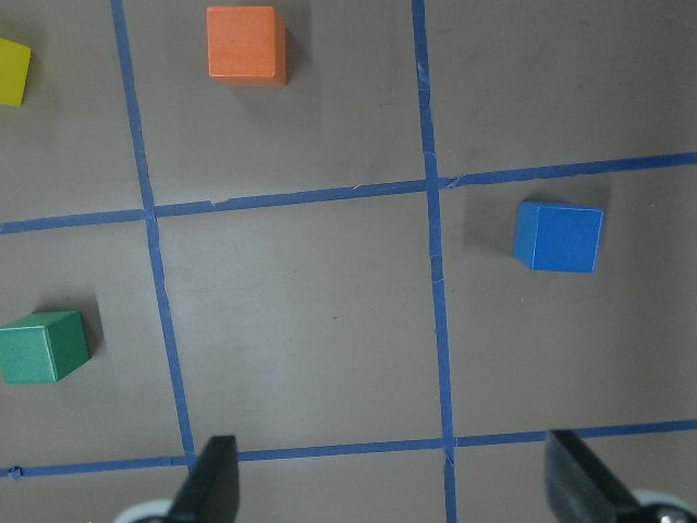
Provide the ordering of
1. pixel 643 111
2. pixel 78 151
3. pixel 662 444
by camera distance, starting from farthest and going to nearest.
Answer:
pixel 662 444, pixel 78 151, pixel 643 111

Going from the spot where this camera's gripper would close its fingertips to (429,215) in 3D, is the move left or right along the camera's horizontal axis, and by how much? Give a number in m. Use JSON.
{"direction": "right", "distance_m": 0.055}

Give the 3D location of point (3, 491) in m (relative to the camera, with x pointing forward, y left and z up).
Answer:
(0.502, 0.348, -0.231)

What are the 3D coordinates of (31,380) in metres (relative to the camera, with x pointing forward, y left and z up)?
(0.421, 0.267, -0.099)

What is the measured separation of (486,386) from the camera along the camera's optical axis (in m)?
0.458

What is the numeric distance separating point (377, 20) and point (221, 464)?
0.370 m

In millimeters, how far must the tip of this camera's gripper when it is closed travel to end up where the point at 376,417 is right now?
321

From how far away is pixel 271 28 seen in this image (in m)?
0.362

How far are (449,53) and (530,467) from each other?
375 mm

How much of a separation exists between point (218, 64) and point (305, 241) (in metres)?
0.155

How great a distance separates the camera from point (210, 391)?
18.53 inches

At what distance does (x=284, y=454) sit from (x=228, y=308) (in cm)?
15.1

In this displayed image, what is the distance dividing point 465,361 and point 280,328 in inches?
6.64

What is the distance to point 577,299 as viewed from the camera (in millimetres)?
438

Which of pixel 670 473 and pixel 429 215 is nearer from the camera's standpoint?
pixel 429 215

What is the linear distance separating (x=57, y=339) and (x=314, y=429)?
0.776ft

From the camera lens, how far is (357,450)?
47.6cm

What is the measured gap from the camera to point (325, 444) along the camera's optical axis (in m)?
0.476

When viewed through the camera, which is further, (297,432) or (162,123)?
(297,432)

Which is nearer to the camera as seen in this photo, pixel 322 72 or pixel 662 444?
pixel 322 72

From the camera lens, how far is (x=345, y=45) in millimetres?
407

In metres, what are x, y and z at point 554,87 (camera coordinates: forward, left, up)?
(0.406, -0.164, 0.140)

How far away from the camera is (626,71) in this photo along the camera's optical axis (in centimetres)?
40.2

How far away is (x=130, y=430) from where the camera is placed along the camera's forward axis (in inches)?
18.98

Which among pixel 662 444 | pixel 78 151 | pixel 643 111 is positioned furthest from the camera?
pixel 662 444

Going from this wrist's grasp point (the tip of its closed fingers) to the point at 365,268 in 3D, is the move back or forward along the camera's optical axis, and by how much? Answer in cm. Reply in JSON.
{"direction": "forward", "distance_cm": 28.2}

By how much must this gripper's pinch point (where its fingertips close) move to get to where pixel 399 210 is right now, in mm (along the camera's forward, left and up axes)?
(271, -29, 101)
